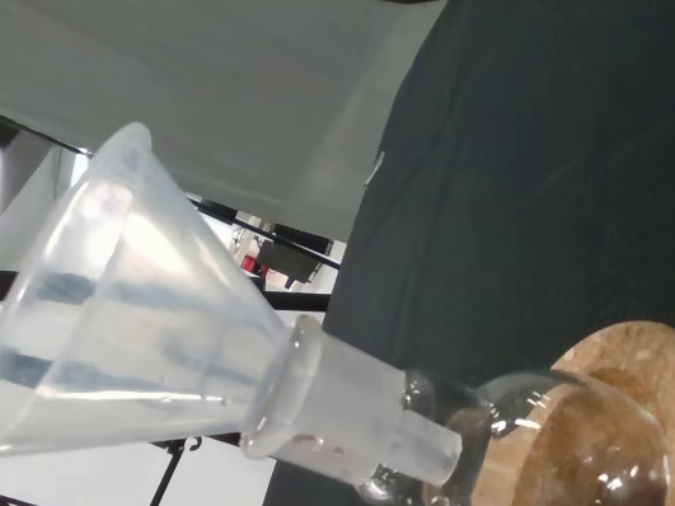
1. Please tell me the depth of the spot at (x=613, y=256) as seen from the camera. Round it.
24 centimetres
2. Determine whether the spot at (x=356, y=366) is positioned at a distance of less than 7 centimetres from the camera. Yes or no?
No
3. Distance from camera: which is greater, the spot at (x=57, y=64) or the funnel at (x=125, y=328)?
The spot at (x=57, y=64)
